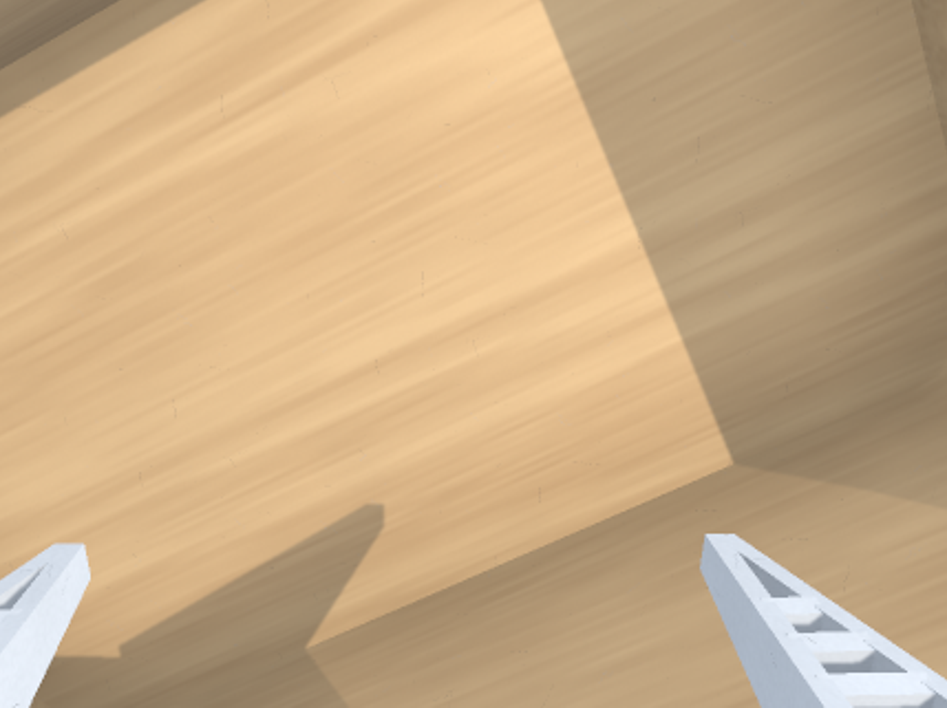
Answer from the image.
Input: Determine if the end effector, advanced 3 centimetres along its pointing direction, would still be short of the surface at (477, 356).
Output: yes
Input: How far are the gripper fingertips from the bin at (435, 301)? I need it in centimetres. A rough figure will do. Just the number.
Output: 7
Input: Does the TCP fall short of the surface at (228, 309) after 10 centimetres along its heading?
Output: no
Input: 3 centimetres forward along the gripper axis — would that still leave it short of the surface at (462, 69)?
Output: yes
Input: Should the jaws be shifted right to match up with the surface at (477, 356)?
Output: yes
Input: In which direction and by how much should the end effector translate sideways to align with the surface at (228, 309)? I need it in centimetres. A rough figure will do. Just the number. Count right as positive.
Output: -4
